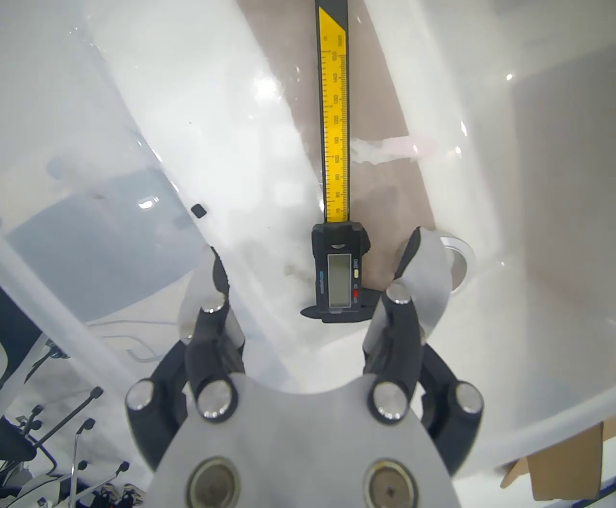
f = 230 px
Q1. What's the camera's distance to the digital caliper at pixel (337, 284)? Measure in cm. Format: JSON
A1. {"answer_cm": 14.3}

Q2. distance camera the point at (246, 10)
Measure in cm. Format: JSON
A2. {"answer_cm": 11.1}

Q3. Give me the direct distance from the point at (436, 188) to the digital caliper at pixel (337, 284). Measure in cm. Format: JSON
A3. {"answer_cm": 8.6}

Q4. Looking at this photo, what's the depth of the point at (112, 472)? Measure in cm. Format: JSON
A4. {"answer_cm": 159.2}

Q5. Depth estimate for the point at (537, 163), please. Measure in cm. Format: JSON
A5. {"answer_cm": 13.6}

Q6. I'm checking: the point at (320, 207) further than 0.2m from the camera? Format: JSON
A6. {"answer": false}

